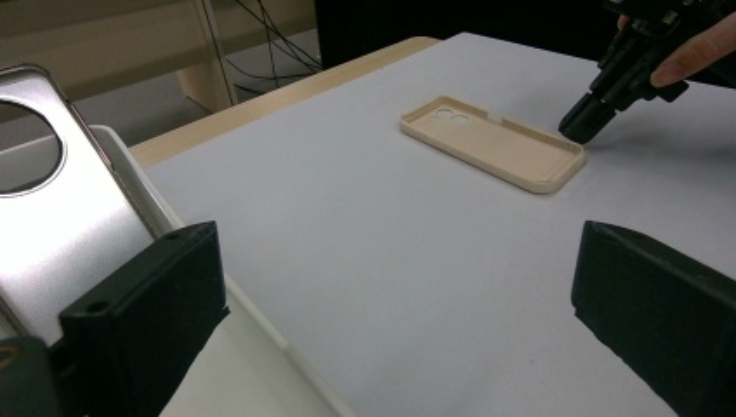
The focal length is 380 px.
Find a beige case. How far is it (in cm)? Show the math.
Location: (492, 145)
Opposite edges: (406, 113), (572, 175)
Span in pixels = sqrt((572 - 406)**2 + (175 - 113)**2) = 177 px
Actual span ~ 17.5 cm
Depth = focal length * actual span / span in pixels = 380 * 17.5 / 177 = 37.6 cm
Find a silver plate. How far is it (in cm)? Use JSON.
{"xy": [59, 216], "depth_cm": 20.7}
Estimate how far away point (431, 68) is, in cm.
51.6
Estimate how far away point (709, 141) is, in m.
0.359
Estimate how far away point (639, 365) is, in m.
0.076
